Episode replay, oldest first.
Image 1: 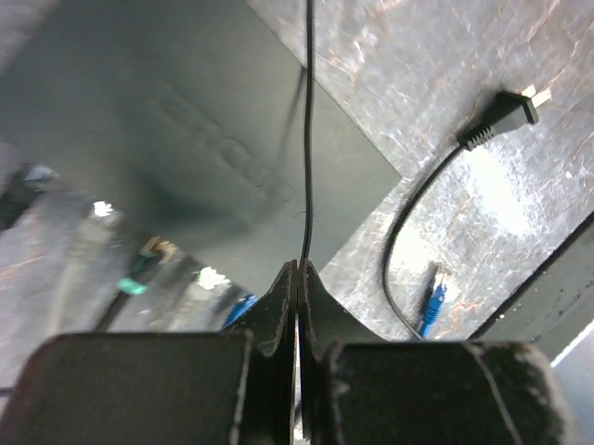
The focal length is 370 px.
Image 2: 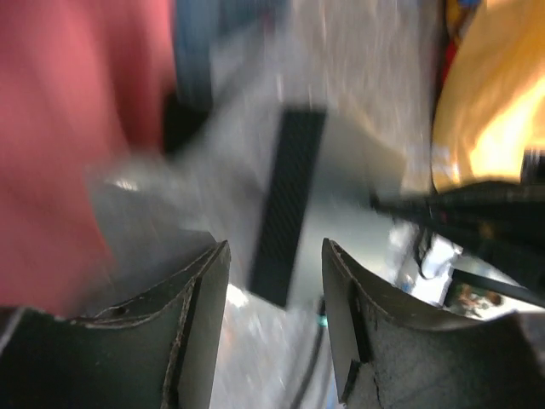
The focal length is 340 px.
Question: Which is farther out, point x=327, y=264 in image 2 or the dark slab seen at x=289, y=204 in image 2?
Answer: The dark slab seen at x=289, y=204 in image 2 is more distant.

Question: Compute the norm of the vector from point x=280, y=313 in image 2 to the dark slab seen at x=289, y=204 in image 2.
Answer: Roughly 86 millimeters.

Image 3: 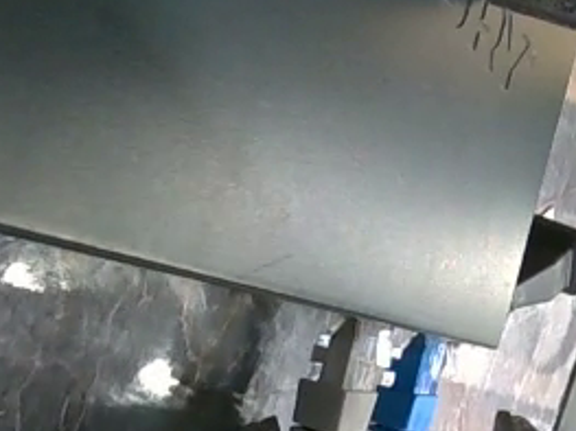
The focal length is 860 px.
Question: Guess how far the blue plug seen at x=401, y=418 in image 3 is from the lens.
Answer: It's about 164 millimeters away.

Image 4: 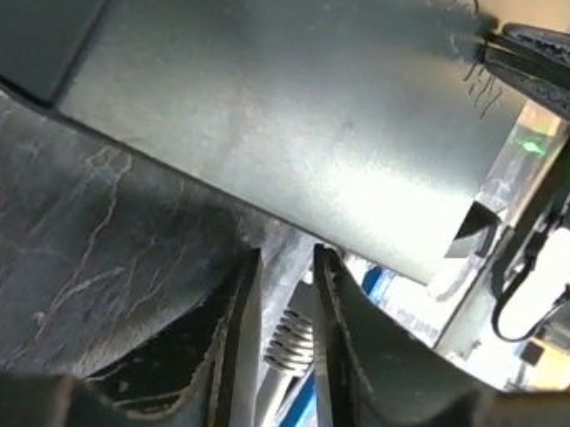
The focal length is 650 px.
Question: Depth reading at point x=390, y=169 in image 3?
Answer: About 117 millimeters from the camera.

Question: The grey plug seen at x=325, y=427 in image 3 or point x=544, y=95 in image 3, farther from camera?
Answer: Point x=544, y=95 in image 3 sits farther back.

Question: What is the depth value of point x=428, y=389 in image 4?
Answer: Point x=428, y=389 in image 4 sits about 74 millimeters away.

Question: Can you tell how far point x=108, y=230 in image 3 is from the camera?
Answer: Estimated at 75 millimeters.

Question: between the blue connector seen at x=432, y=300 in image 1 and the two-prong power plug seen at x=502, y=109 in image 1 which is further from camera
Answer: That would be the blue connector.

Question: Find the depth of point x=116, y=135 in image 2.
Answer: Its depth is about 102 millimeters.

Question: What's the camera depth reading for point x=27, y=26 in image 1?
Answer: That's 140 millimeters.

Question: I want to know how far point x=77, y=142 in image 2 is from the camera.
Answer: Somewhere near 93 millimeters.

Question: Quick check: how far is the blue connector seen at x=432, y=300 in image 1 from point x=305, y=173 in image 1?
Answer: About 154 millimeters, straight-line.

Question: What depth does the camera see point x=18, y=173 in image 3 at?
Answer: About 66 millimeters from the camera.

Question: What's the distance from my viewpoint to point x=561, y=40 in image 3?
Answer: Looks like 169 millimeters.

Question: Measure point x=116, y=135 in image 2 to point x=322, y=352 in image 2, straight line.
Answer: The distance is about 258 millimeters.

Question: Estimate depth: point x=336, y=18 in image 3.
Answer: Approximately 98 millimeters.

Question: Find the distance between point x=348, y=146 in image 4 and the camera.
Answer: It's roughly 108 millimeters from the lens.

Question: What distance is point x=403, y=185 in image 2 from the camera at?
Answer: I'd estimate 391 millimeters.

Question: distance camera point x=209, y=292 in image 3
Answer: Depth: 131 millimeters.

